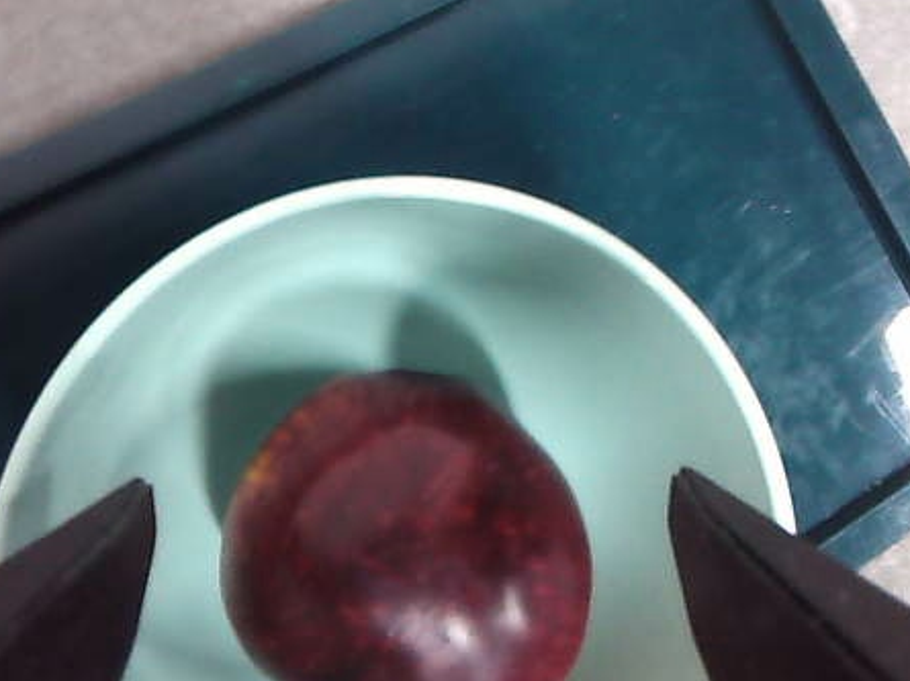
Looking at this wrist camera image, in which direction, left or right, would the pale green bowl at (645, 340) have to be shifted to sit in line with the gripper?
left
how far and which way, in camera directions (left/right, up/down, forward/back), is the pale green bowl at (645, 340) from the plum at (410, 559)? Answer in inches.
right 1.6, up 1.2, forward 1.0
